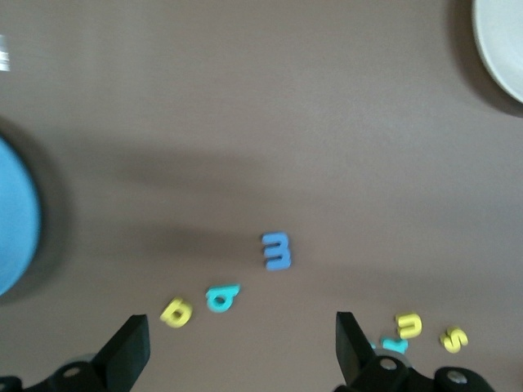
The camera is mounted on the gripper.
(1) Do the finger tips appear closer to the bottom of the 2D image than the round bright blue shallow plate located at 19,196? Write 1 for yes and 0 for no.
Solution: 1
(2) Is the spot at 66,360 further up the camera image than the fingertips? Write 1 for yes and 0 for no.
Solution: 0
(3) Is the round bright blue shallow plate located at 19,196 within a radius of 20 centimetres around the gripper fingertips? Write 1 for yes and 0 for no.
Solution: 0
